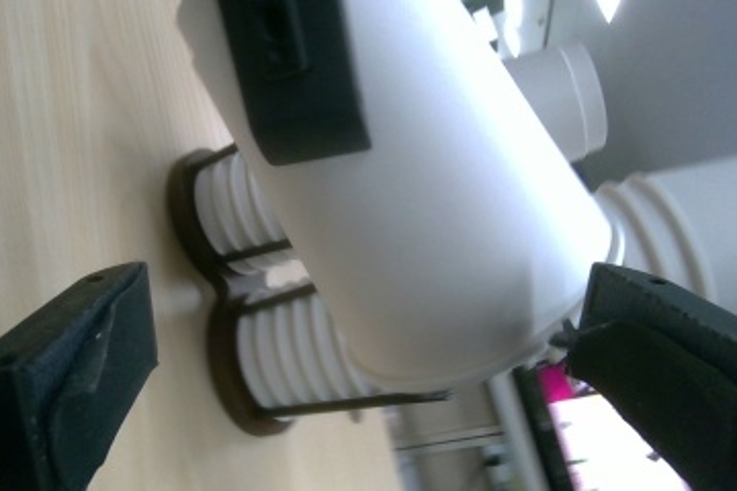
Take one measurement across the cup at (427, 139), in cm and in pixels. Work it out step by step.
Real size ≈ 6.6 cm
Opposite edges: (281, 219), (517, 91)
Size in the image = √((517 − 281)² + (219 − 91)²) = 268 px
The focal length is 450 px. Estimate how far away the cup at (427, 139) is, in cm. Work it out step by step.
Depth = focal length × real size / size in the image = 450 × 6.6 / 268 = 11.1 cm
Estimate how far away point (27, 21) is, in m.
0.22
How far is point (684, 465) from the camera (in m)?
0.07
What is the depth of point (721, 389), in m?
0.06
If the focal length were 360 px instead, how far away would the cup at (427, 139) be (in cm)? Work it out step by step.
Depth = focal length × real size / size in the image = 360 × 6.6 / 268 = 8.9 cm
